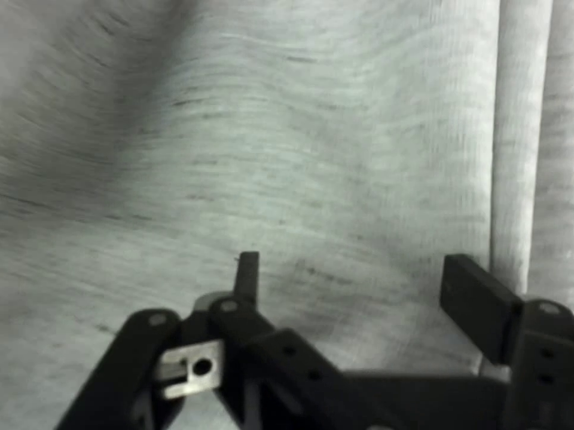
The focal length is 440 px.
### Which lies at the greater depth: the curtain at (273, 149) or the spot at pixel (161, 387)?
The curtain at (273, 149)

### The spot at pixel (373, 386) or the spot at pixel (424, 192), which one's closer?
The spot at pixel (373, 386)

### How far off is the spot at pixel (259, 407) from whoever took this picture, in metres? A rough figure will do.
About 0.10 metres

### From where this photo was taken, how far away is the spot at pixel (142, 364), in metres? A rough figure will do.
About 0.09 metres

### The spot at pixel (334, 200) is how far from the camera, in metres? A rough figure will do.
About 0.20 metres

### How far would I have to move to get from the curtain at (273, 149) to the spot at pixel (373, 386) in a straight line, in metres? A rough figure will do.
About 0.14 metres

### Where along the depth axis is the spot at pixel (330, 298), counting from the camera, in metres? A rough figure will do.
About 0.18 metres

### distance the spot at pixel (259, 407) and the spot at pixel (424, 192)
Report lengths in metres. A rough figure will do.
About 0.12 metres

